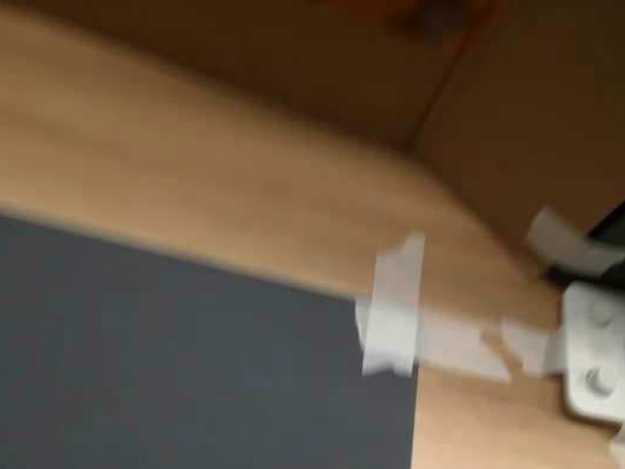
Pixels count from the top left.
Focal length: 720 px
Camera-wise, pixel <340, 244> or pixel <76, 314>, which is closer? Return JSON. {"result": "pixel <76, 314>"}
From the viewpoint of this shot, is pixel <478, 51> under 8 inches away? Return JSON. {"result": false}
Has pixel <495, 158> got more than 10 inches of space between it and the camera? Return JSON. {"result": true}
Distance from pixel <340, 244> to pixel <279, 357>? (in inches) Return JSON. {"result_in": 3.5}
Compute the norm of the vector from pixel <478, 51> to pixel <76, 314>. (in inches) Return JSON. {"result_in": 10.8}
